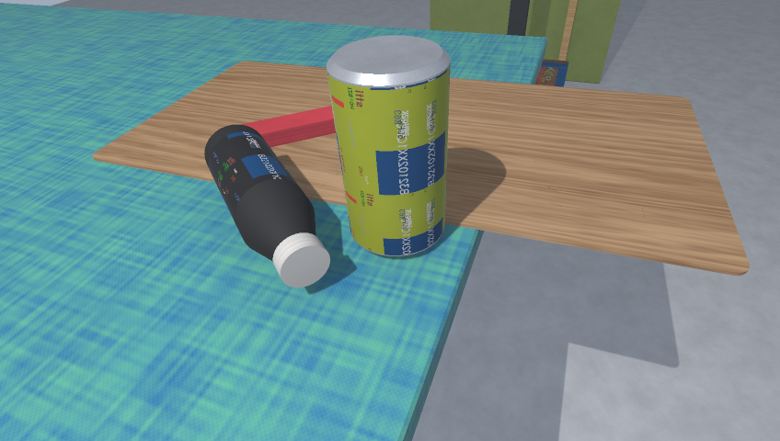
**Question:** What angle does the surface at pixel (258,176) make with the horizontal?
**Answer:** Approx. 3°.

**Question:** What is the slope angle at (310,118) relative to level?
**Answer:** Approx. 1°.

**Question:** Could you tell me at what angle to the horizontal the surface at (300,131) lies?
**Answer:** Approx. 89°.

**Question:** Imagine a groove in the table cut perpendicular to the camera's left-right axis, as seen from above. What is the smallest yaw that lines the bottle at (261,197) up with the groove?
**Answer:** Approx. 27°.

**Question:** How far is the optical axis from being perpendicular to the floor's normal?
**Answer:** Approx. 40°.

